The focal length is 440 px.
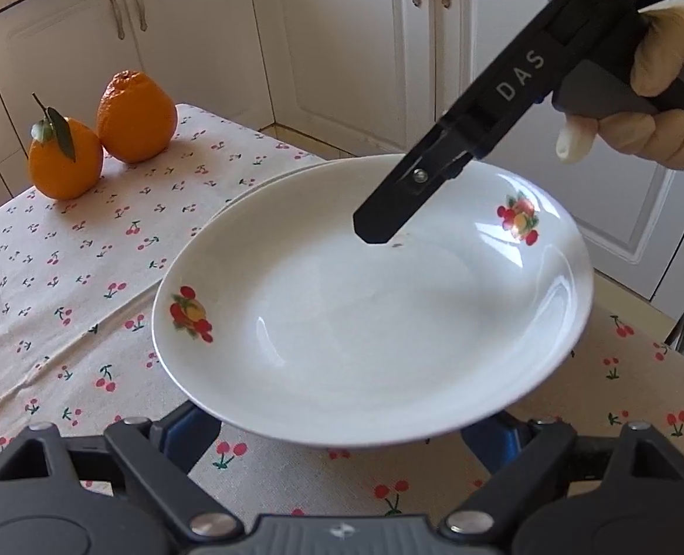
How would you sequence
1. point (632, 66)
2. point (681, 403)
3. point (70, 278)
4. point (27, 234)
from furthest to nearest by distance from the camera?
point (27, 234)
point (70, 278)
point (681, 403)
point (632, 66)

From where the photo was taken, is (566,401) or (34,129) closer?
(566,401)

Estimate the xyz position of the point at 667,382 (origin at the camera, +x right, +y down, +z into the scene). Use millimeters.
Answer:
(171, 53, 177)

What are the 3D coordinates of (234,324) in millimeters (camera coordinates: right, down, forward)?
(-45, 20, 178)

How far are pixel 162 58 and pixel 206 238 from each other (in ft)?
3.54

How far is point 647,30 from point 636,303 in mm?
830

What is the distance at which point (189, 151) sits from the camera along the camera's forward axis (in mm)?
398

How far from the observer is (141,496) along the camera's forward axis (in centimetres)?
7.0

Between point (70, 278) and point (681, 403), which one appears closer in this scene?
point (681, 403)

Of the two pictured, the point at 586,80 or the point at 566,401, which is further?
the point at 566,401

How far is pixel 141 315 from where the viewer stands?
0.811 feet

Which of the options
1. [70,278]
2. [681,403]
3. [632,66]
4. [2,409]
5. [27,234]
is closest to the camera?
[632,66]

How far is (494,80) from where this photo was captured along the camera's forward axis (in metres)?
0.12

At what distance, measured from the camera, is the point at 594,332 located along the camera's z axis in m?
0.21

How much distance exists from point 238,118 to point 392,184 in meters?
1.27

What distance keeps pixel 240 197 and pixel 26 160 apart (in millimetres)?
932

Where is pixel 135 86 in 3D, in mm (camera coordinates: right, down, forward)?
(-192, -180, 348)

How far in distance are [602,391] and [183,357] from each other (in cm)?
19.0

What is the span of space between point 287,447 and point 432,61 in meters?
0.85

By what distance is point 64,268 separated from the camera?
0.952 ft

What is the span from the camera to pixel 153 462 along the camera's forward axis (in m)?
0.08

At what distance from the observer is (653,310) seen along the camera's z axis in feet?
2.44

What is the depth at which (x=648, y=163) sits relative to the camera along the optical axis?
0.60 m
